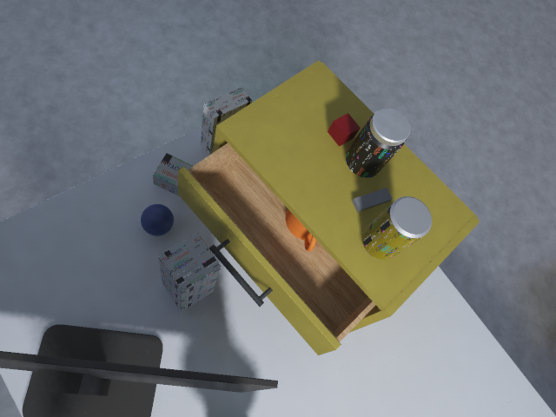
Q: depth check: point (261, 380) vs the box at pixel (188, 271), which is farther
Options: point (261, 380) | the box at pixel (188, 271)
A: the box at pixel (188, 271)
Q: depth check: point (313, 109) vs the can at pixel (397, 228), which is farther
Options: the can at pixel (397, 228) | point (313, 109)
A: point (313, 109)
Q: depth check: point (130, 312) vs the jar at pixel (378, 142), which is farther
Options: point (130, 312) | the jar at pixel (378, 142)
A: point (130, 312)
